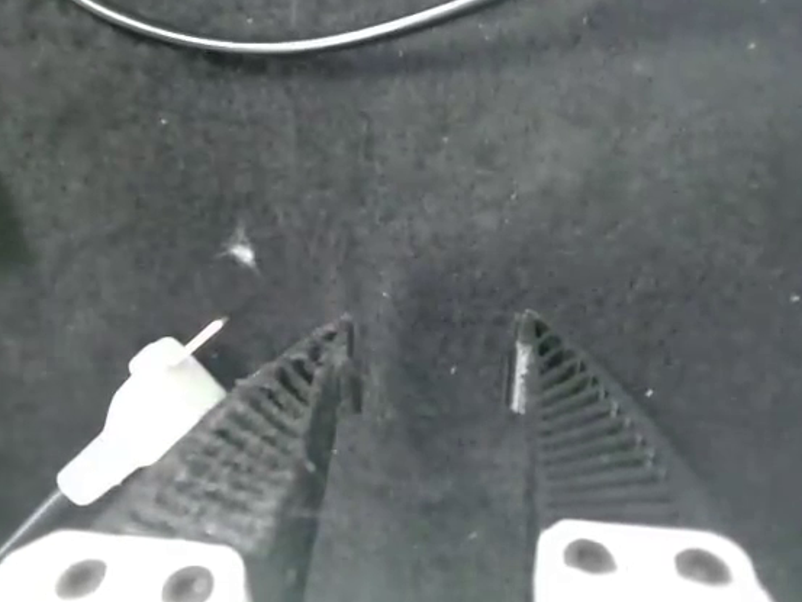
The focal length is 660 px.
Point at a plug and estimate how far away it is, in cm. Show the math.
Pixel: (141, 417)
Edge pixels: (59, 490), (196, 360)
Span in pixels = √((196 - 59)² + (490 - 360)²) = 189 px
Physical span ≈ 4.0 cm
Depth = focal length · physical span / span in pixels = 660 · 4.0 / 189 = 14.0 cm
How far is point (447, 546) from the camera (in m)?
0.135
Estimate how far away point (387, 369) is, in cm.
13.3
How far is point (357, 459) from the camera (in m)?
0.135
